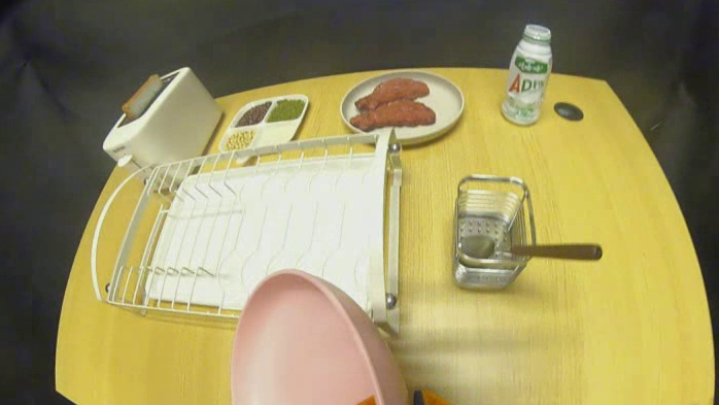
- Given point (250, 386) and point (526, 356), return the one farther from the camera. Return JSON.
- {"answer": "point (526, 356)"}
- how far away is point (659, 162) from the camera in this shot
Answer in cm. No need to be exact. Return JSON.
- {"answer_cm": 62}
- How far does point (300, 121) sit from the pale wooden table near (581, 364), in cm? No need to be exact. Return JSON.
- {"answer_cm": 56}
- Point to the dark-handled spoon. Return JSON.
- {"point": [534, 250]}
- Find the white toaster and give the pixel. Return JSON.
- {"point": [163, 117]}
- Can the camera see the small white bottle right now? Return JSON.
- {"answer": true}
